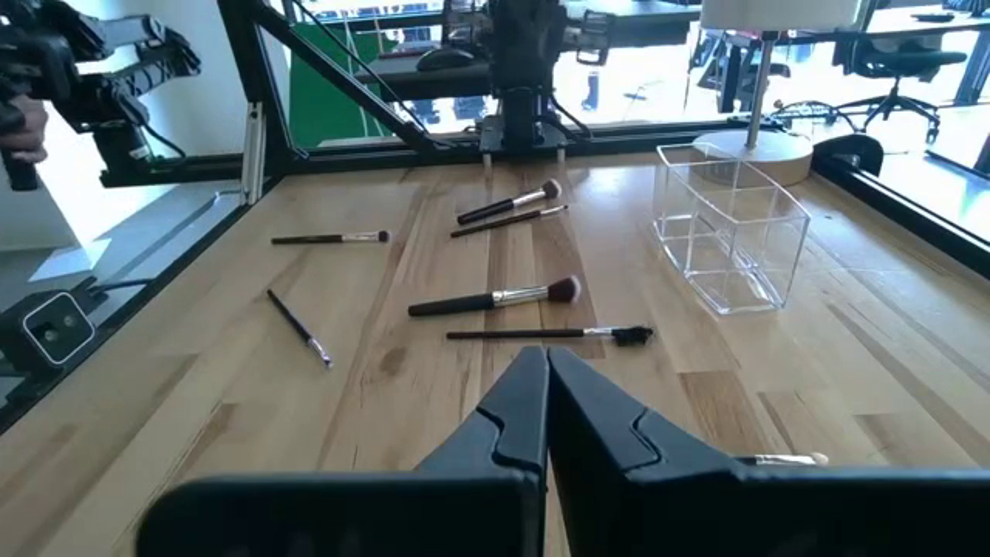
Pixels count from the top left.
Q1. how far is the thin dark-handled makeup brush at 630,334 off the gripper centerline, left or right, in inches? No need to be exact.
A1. 3 inches to the right, approximately.

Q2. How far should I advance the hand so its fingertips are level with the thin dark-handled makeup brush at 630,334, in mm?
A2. 233 millimeters along the approach axis.

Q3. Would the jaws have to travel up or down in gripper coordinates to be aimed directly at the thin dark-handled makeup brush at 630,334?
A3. You'd move down.

